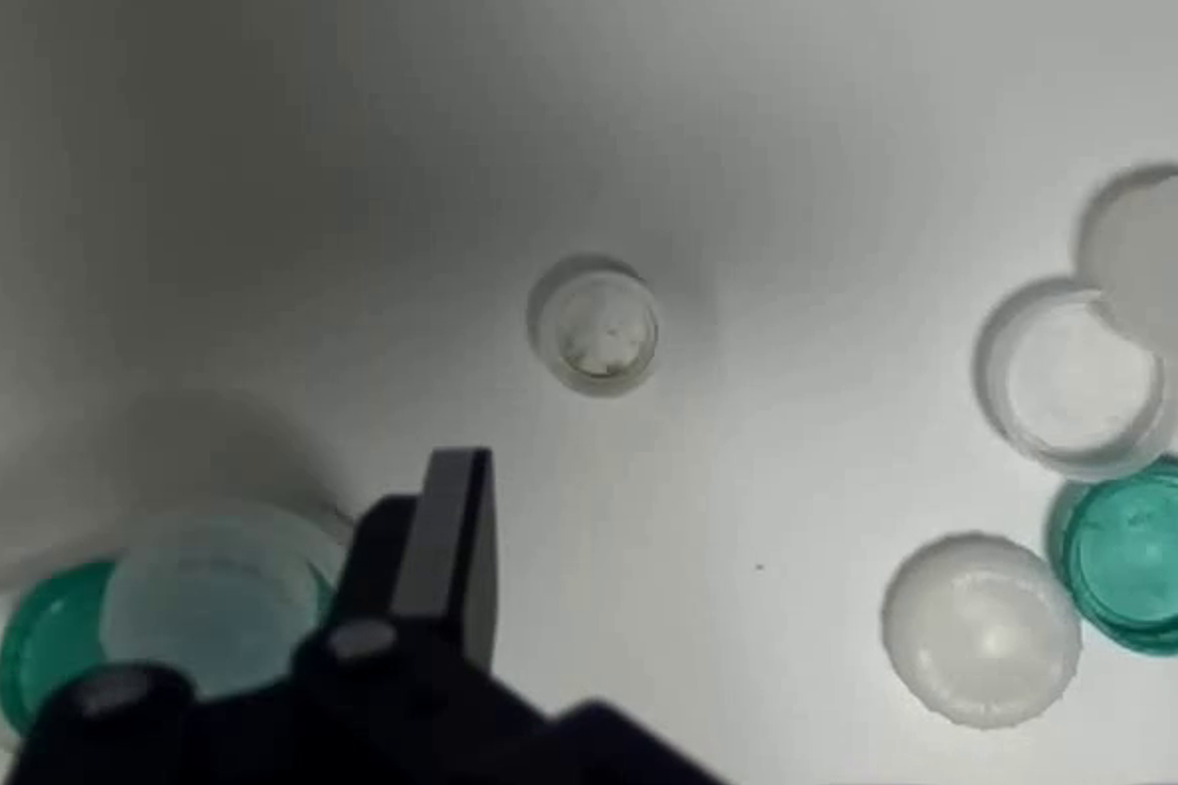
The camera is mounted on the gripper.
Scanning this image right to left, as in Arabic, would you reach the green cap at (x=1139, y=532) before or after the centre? Before
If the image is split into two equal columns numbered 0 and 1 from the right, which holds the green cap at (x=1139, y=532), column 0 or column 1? Column 0
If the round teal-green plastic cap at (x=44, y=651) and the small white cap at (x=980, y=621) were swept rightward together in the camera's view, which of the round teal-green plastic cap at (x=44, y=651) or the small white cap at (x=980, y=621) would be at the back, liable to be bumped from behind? The round teal-green plastic cap
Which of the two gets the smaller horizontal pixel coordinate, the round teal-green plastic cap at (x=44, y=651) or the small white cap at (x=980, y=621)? The round teal-green plastic cap
